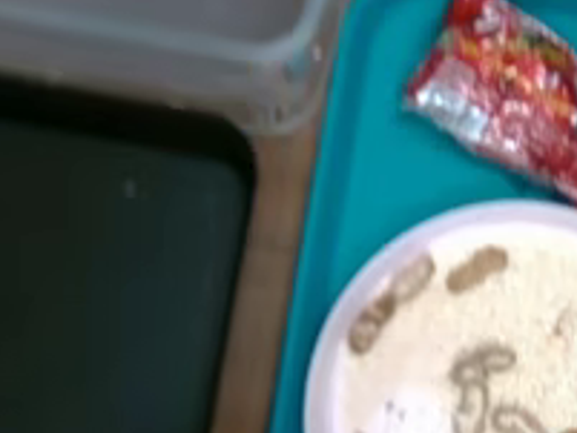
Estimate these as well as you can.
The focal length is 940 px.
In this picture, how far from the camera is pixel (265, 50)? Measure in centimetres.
roughly 34.4 cm
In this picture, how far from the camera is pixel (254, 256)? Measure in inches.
roughly 17.0 in
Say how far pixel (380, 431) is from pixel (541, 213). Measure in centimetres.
roughly 12.0 cm
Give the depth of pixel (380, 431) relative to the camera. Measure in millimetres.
roughly 407 mm
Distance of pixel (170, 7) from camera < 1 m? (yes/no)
yes
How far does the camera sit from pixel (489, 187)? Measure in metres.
roughly 0.428 m
